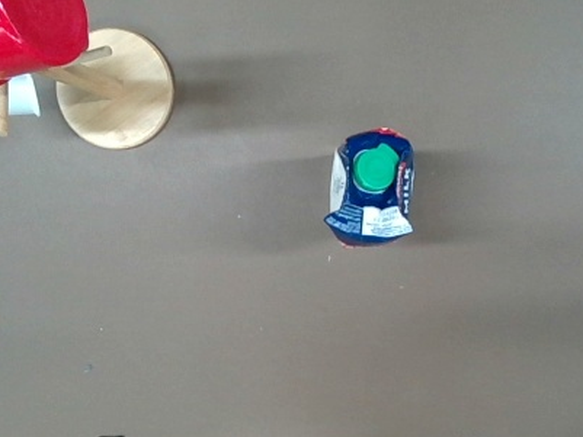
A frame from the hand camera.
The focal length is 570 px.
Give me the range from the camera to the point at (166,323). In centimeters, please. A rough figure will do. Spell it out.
Sixty-four centimetres
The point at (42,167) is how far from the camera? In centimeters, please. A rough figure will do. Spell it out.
Sixty-four centimetres
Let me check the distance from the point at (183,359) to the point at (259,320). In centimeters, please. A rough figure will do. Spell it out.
Ten centimetres
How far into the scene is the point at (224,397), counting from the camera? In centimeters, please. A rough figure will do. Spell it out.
Sixty-four centimetres
